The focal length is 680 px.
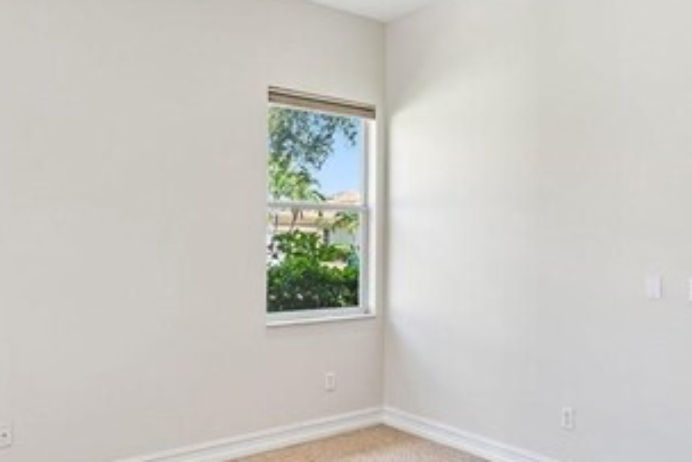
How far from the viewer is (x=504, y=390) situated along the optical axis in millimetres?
3962

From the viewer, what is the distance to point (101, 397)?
12.4ft

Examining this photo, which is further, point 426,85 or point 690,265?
point 426,85

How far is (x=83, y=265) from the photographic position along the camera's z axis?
12.2 ft

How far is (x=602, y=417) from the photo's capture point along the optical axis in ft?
11.1

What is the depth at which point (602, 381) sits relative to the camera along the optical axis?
3405 mm

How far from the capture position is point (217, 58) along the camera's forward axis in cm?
417

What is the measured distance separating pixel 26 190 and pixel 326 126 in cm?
198

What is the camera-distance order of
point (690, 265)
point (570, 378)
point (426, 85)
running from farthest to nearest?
point (426, 85) > point (570, 378) > point (690, 265)

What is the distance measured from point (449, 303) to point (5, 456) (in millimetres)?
2565

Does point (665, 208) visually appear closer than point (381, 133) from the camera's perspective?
Yes

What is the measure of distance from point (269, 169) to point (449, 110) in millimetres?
1224

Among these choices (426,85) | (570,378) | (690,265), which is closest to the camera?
(690,265)

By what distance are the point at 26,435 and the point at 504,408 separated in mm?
2553

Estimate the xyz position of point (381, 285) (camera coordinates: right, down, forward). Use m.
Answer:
(0.27, 0.39, 4.90)

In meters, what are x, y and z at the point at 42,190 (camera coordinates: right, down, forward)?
(-1.50, -0.20, 3.58)

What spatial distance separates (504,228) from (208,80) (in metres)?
1.96

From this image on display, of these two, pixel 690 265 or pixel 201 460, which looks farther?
pixel 201 460

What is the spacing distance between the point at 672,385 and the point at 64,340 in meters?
3.04

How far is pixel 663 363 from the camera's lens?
3.13 m

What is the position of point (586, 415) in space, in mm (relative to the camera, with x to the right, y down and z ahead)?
(1277, 975, 3477)

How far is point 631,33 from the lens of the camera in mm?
3281

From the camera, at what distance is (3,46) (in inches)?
137
